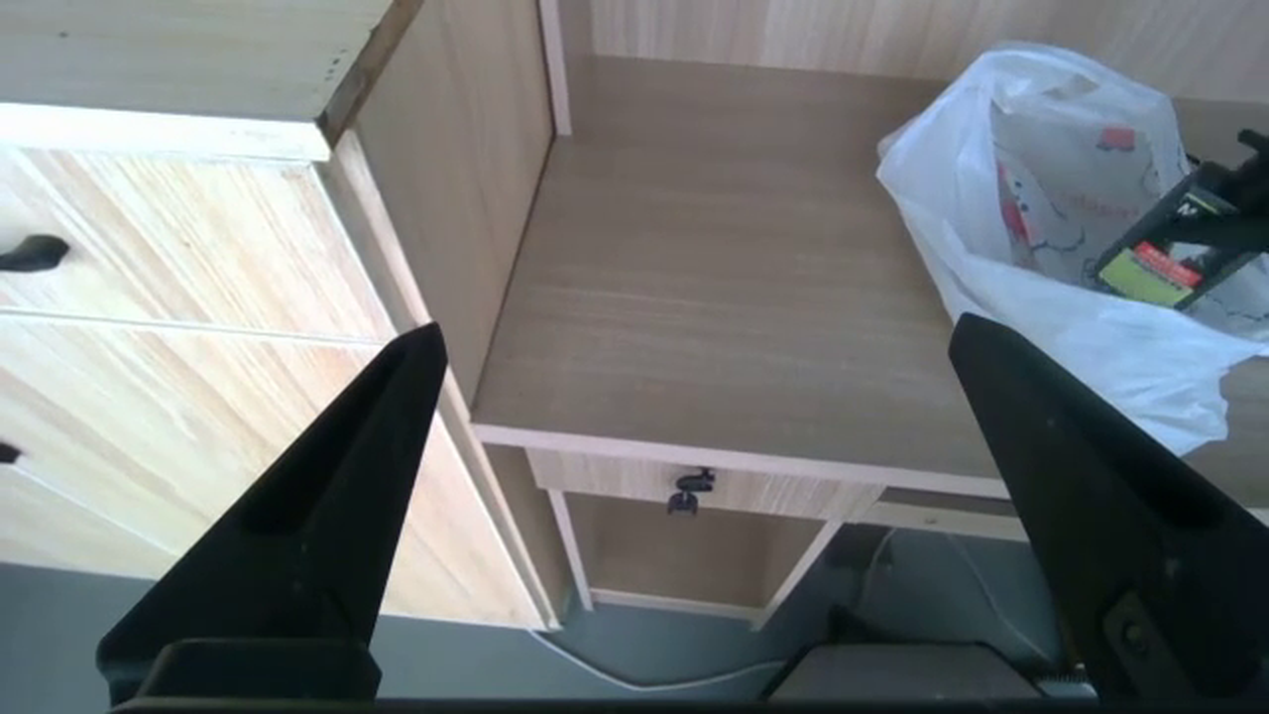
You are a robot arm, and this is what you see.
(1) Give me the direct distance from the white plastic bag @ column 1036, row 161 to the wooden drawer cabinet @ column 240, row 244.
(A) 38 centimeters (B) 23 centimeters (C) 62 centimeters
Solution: (C) 62 centimeters
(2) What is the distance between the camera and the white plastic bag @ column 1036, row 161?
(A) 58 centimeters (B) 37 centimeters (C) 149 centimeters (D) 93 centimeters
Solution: (A) 58 centimeters
